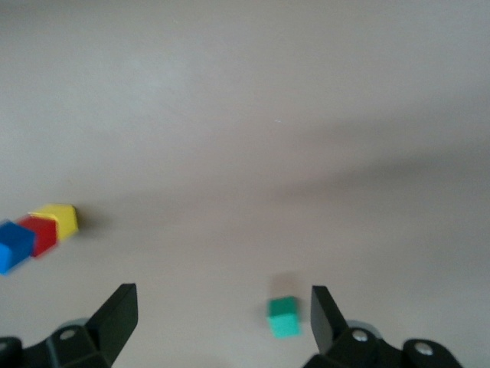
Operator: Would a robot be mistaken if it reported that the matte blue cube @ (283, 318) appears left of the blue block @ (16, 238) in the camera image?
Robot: yes
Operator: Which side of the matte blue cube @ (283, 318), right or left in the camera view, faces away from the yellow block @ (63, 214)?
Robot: right
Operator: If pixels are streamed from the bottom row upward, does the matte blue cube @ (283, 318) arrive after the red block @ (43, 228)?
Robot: no
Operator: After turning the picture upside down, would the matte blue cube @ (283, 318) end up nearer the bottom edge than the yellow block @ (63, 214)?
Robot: no
